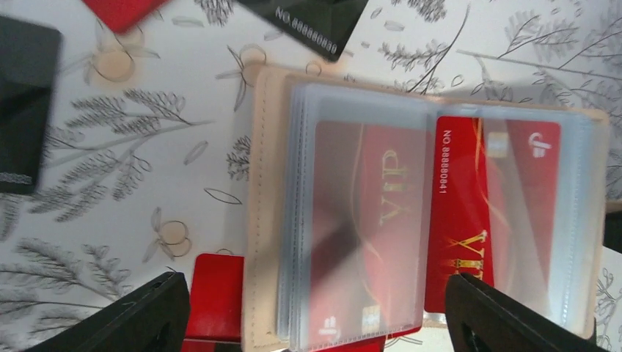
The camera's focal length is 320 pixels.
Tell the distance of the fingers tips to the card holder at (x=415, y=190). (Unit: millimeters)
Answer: approximately 60 millimeters
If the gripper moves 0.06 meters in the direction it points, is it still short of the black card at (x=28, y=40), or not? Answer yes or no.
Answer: no
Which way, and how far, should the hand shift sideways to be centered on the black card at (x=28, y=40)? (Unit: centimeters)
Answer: left 9.1 centimeters
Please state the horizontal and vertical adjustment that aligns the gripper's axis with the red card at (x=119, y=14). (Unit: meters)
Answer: left 0.067 meters, up 0.076 meters
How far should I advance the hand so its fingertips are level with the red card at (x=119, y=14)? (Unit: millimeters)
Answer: approximately 45 millimeters
